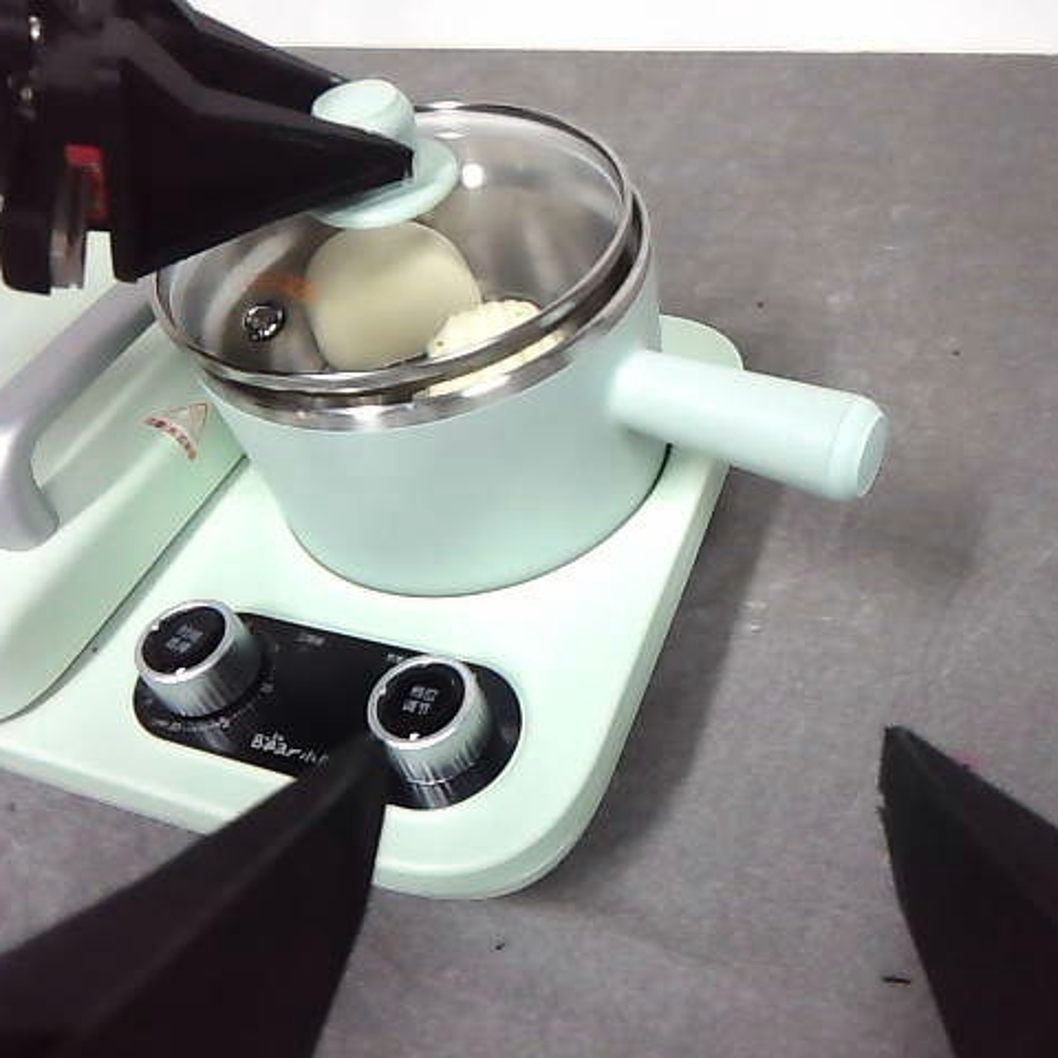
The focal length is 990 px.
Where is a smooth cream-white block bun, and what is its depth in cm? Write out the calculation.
Position in the image: (386, 285)
Edge pixels: (308, 312), (471, 272)
Apparent size = √((471 - 308)² + (312 - 272)²) = 168 px
Actual size ≈ 6.0 cm
Depth = focal length × actual size / apparent size = 990 × 6.0 / 168 = 35.4 cm
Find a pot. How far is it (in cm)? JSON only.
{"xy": [461, 472], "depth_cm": 29.8}
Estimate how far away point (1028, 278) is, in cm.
50.0
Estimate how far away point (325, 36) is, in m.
0.82
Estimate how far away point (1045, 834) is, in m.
0.09
